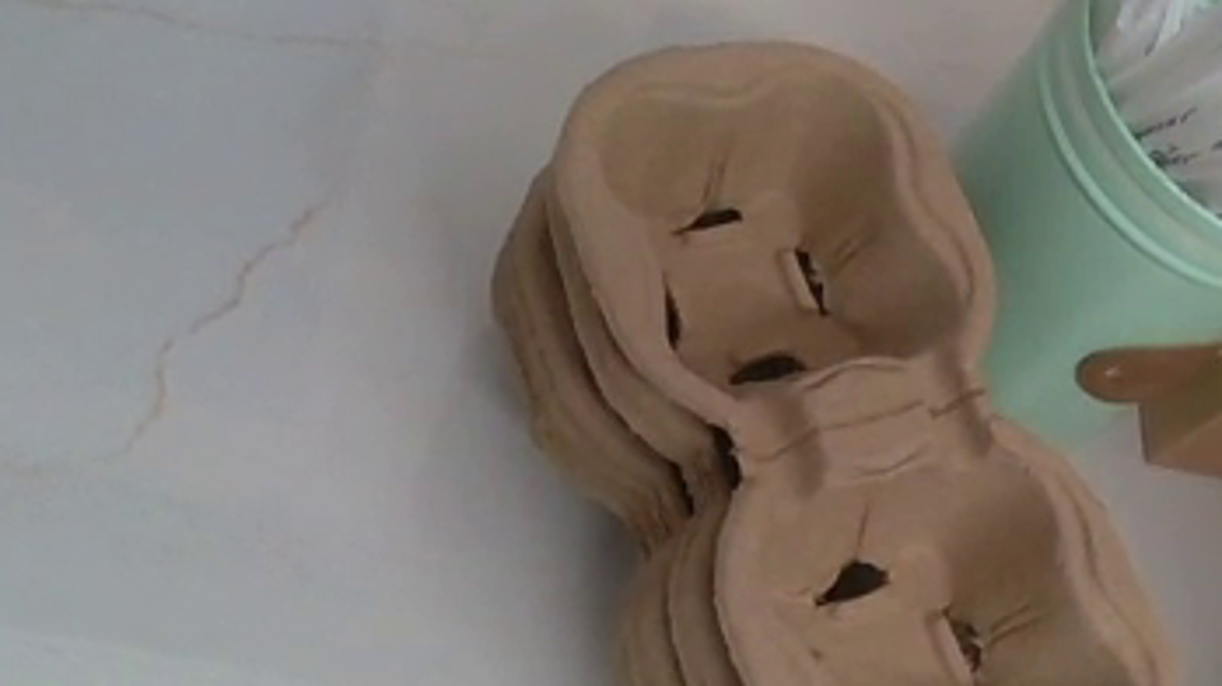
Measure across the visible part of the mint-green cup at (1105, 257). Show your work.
Real span ≈ 8.9 cm
Edge pixels: (970, 119), (1185, 340)
Span in the image = √((1185 − 970)² + (340 − 119)²) = 308 px
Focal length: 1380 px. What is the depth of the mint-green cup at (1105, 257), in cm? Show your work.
Distance from the camera = focal length × real span ÷ span in the image = 1380 × 8.9 ÷ 308 = 39.9 cm
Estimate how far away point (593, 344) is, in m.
0.34
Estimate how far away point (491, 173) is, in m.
0.45
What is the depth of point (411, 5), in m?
0.47
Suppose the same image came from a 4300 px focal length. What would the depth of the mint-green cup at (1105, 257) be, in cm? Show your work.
Distance from the camera = focal length × real span ÷ span in the image = 4300 × 8.9 ÷ 308 = 124.3 cm
